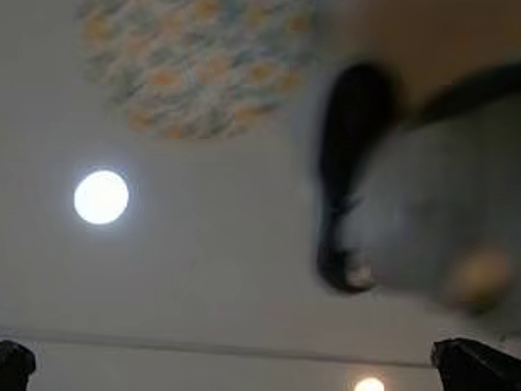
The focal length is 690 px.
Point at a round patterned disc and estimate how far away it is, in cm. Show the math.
Position in the image: (198, 21)
Opposite edges: (80, 19), (313, 19)
Size in pixels = 313 - 80 = 233 px
True size ≈ 20.0 cm
Distance = focal length * true size / size in pixels = 690 * 20.0 / 233 = 59.2 cm
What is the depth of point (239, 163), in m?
0.621
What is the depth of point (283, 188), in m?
0.627
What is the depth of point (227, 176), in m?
0.625
